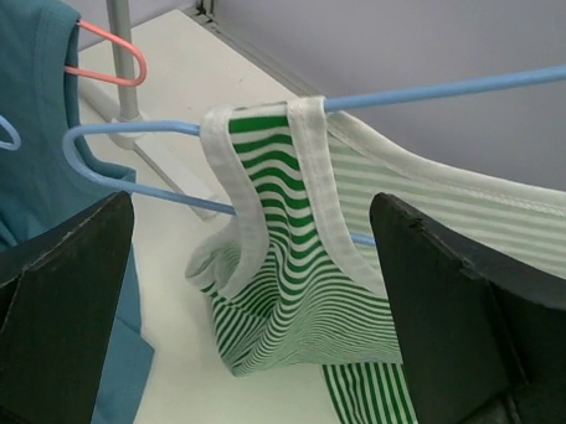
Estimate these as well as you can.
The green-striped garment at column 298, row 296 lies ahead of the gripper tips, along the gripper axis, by 20 millimetres.
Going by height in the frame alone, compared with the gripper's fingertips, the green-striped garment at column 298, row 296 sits lower.
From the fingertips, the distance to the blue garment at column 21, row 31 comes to 223 millimetres.
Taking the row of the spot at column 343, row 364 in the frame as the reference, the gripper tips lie above it.
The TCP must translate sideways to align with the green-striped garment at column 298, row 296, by 20 millimetres right.
